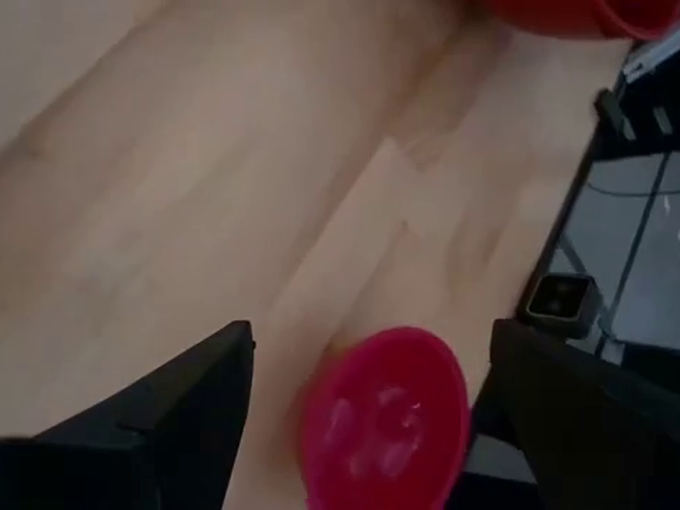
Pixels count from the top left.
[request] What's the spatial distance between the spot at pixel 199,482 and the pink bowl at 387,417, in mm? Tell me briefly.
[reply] Best guess: 228 millimetres.
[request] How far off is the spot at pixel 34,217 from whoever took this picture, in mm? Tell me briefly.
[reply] It's 190 millimetres away.
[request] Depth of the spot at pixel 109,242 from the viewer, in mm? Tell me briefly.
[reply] 207 millimetres.
